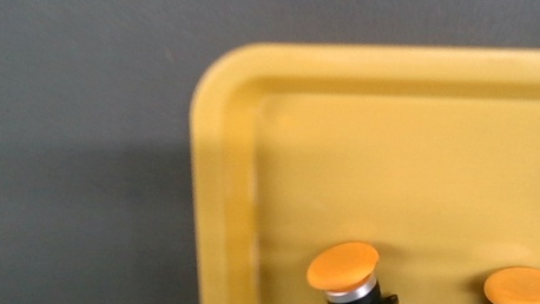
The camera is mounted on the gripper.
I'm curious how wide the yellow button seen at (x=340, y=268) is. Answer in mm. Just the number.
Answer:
35
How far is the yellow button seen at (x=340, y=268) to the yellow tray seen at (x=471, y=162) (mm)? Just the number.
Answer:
88
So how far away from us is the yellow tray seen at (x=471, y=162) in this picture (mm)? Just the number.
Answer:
239
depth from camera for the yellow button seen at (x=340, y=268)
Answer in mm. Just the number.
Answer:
236
